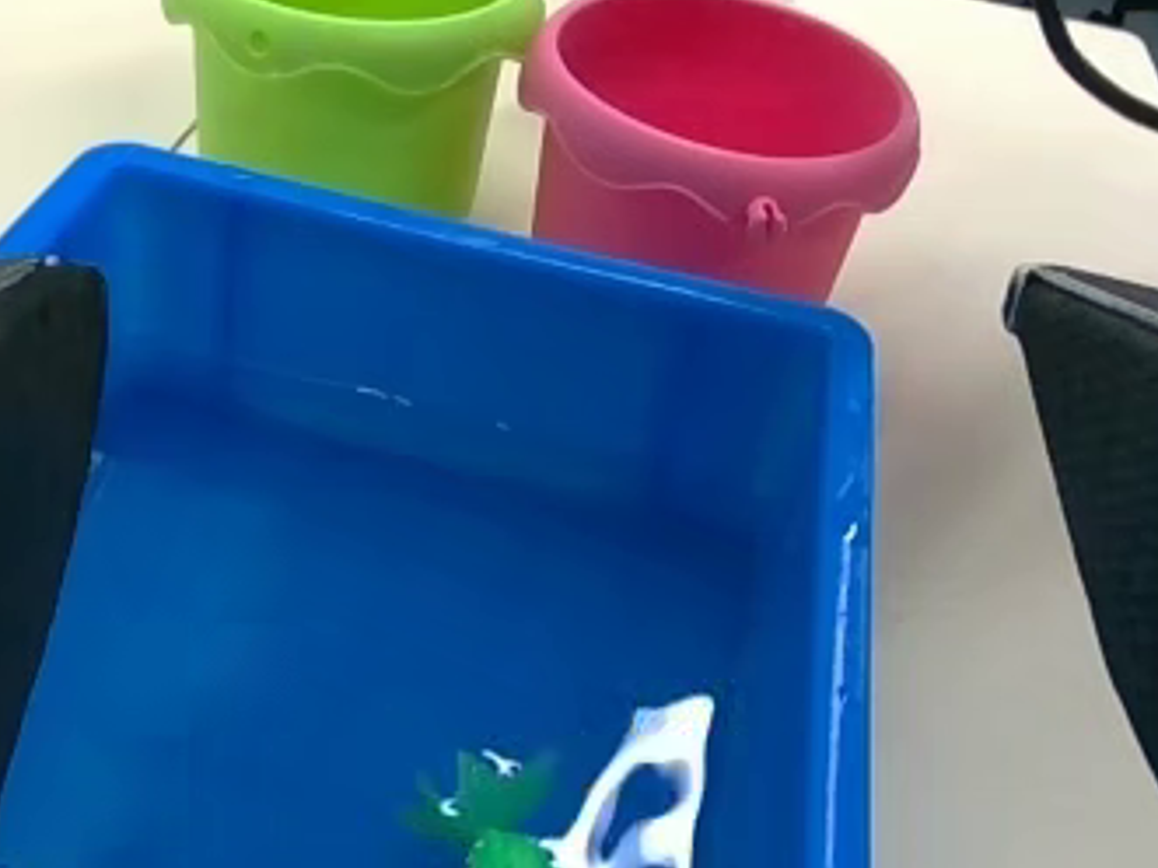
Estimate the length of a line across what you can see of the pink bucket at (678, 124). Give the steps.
Real size: about 11.3 cm
Edges: (522, 89), (907, 177)
Size in pixels = sqrt((907 - 522)^2 + (177 - 89)^2) = 395 px
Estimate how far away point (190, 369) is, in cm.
36.4
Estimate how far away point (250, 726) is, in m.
0.286
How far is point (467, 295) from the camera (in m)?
0.343
